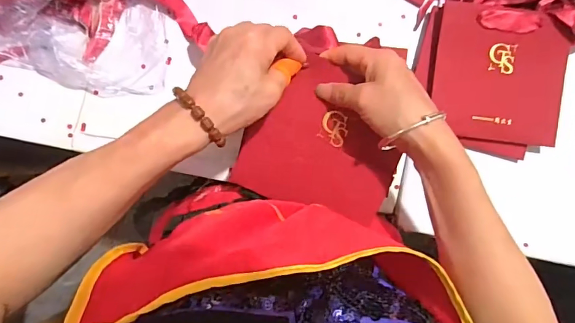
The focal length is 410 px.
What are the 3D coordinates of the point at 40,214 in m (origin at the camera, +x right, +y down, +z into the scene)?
(-0.150, 0.032, 0.267)

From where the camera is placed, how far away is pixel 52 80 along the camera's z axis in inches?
17.86

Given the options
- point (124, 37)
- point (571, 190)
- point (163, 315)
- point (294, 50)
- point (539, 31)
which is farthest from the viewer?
point (571, 190)

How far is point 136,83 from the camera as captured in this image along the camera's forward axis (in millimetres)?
448

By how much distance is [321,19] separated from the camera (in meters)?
0.445

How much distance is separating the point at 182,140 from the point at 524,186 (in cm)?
49.7

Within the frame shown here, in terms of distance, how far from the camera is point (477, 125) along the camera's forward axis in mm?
418

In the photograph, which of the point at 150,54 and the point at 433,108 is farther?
the point at 150,54

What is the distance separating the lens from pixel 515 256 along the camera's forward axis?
29.9 centimetres

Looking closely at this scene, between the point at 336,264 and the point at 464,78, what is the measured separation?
11.99 inches

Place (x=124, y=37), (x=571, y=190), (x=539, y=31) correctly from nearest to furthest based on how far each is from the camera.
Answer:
(x=539, y=31), (x=124, y=37), (x=571, y=190)

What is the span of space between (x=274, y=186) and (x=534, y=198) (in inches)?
15.99

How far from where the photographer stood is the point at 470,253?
0.979ft

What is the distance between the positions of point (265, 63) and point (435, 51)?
0.716 feet

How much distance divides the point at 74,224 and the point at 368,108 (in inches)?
8.55

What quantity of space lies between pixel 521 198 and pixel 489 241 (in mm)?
326

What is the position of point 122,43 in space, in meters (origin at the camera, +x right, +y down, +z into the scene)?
(-0.175, -0.128, 0.446)

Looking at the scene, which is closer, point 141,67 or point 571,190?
point 141,67

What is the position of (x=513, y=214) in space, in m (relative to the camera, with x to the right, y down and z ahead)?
(0.327, 0.076, 0.566)

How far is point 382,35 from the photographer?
44.2cm

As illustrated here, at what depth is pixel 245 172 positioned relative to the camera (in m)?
0.374

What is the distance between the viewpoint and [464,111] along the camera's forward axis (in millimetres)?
419

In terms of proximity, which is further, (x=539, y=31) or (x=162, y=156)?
(x=539, y=31)
